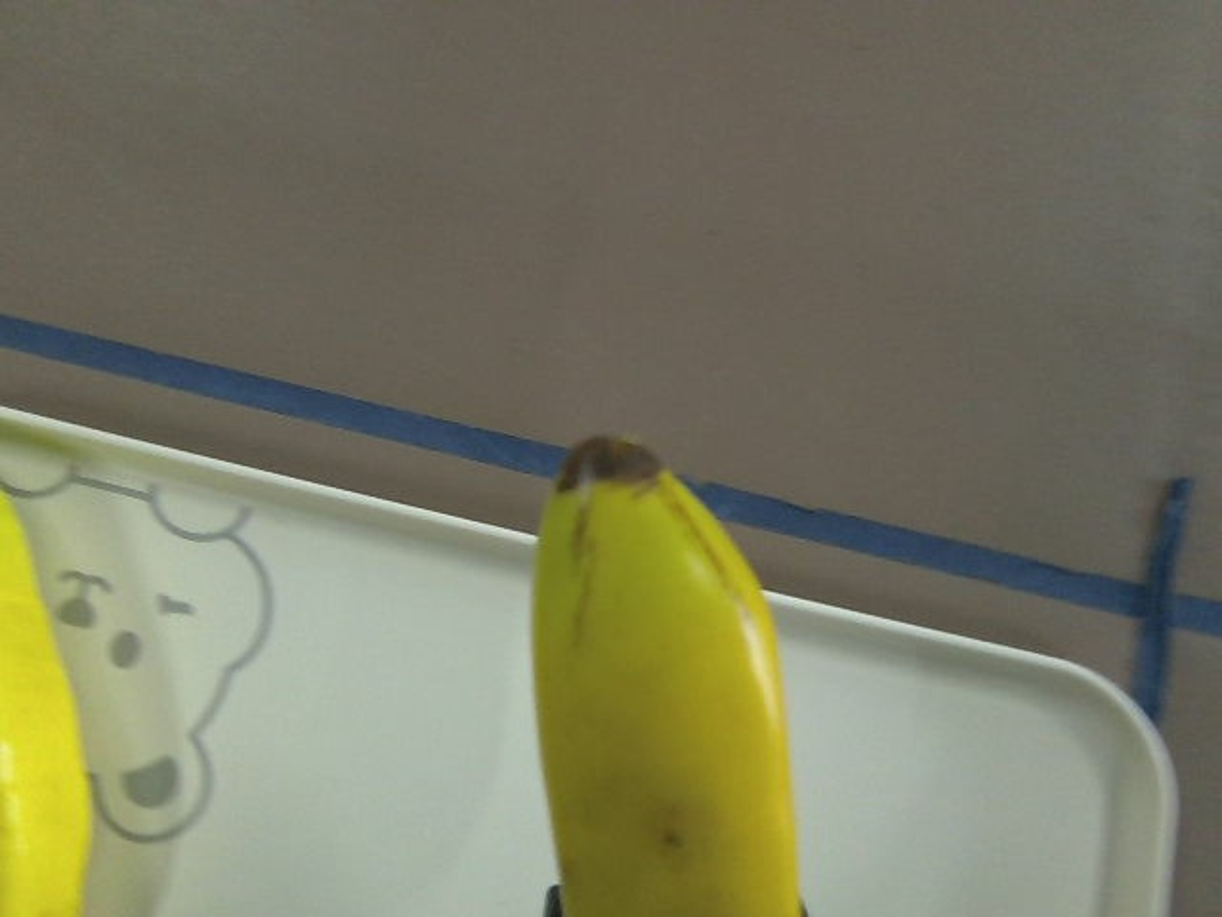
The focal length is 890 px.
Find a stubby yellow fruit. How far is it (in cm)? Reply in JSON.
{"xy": [663, 746], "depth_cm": 11.2}
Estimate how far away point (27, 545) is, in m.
0.27
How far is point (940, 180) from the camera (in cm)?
27.5
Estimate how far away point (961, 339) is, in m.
0.27
